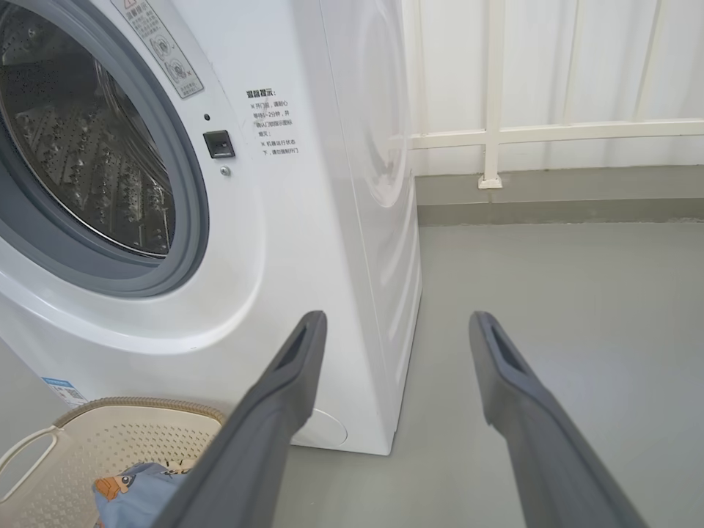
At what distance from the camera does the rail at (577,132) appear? 36.5 inches
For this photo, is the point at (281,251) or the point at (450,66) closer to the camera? the point at (281,251)
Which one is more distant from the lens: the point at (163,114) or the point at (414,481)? the point at (414,481)
